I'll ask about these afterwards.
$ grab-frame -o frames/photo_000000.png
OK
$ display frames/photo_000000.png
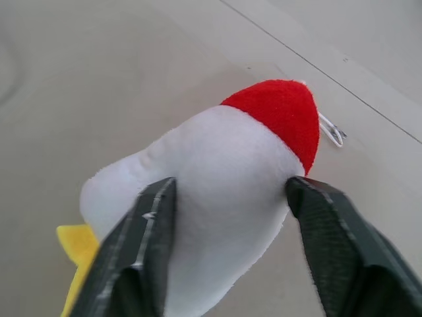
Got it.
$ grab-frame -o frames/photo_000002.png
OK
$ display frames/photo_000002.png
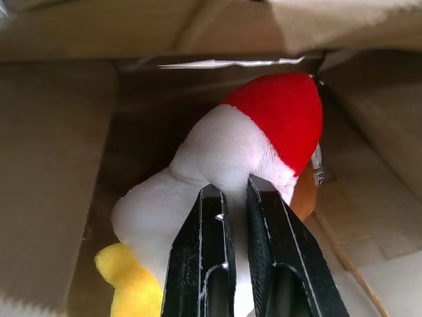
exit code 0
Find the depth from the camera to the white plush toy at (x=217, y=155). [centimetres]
9.6 cm
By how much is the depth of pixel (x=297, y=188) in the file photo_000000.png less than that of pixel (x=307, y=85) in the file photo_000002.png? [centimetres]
3.0 cm
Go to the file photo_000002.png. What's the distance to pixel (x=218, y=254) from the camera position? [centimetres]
6.3 cm
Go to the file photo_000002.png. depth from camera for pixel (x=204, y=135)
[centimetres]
10.4 cm
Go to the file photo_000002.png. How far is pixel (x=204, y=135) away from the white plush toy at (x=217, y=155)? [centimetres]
1.3 cm
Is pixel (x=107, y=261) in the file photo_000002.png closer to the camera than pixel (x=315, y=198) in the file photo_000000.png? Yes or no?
no
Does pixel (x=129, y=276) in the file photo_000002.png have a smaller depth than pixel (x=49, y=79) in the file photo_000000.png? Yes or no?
yes
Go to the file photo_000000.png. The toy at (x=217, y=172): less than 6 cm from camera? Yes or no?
no
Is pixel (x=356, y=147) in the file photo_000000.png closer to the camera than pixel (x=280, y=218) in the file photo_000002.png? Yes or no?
no
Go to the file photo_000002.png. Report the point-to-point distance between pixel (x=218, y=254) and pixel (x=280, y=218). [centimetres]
2.0 cm
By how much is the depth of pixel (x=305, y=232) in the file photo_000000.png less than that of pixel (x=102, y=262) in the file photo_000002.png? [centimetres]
2.5 cm
